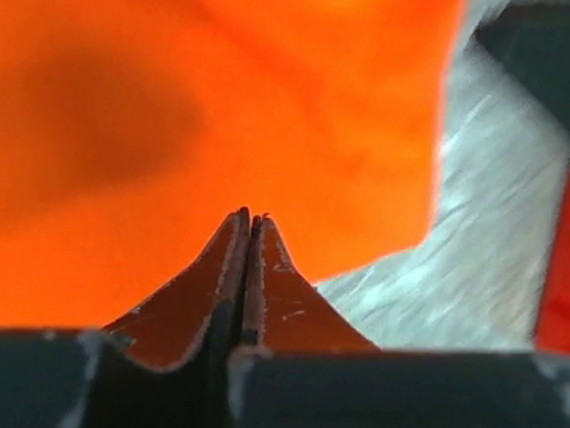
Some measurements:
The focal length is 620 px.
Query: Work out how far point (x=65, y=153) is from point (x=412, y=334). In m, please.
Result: ~0.257 m.
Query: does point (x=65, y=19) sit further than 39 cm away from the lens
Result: No.
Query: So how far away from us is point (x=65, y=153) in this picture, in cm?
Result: ~17.7 cm.
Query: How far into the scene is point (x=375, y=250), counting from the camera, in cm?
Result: ~27.5 cm.
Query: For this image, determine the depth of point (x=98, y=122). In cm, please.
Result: ~17.9 cm.
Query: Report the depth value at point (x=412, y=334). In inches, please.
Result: ~14.8 in.
